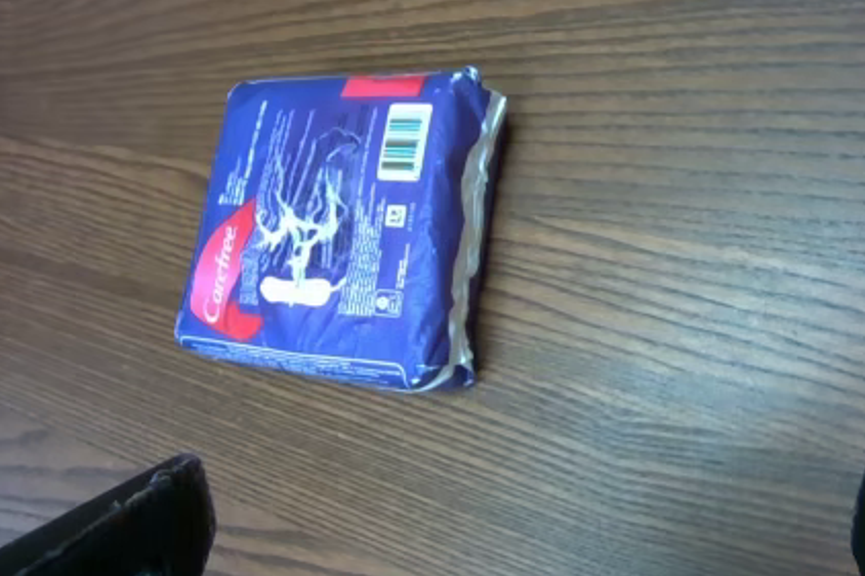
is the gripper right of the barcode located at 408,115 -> Yes
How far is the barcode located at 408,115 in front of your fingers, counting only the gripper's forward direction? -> 19 centimetres
